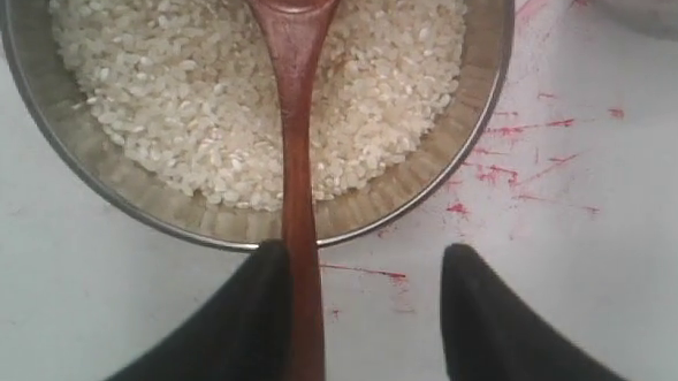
Does the steel bowl at pixel (457,126) appear somewhere other than right of the photo's centre? no
Assuming x increases rightward, does the steel bowl at pixel (457,126) have a smaller x-coordinate than the image's centre pixel? no
